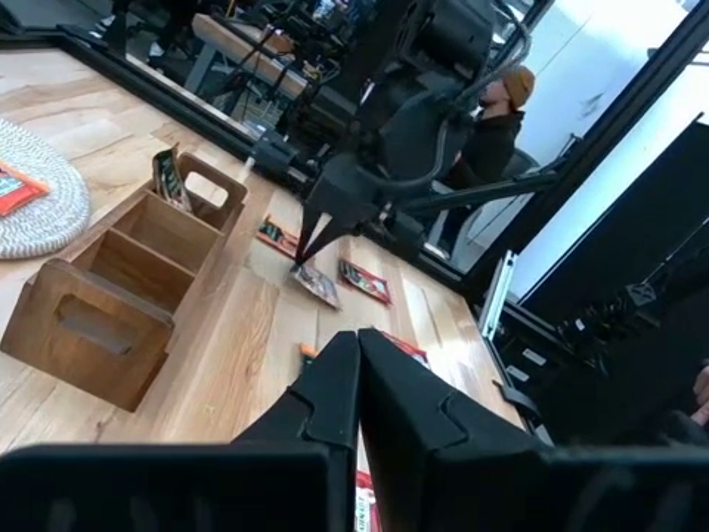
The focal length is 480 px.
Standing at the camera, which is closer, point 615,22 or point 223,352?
point 223,352

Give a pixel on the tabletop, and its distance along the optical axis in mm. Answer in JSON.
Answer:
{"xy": [240, 349], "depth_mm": 360}

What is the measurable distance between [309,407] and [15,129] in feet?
1.475

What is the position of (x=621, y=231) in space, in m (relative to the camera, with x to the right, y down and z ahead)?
(1.447, -0.189, 2.717)

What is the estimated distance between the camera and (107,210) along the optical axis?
1.304 feet

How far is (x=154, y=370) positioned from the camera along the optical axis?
24.7 centimetres

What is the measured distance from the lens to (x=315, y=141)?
2.346 feet

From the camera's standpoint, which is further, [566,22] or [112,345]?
[566,22]

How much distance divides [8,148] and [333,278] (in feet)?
1.122

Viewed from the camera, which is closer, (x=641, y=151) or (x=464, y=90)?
(x=464, y=90)

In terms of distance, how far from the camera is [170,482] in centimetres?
3.4

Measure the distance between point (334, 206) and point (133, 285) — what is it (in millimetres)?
190

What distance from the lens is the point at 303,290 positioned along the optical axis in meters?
0.497

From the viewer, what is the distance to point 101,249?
0.957ft

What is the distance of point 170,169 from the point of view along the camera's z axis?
1.264 ft

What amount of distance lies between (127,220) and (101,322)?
12.3 cm

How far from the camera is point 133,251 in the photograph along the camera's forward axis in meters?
0.297

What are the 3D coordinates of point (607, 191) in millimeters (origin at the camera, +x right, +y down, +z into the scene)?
(1641, -485, 3241)
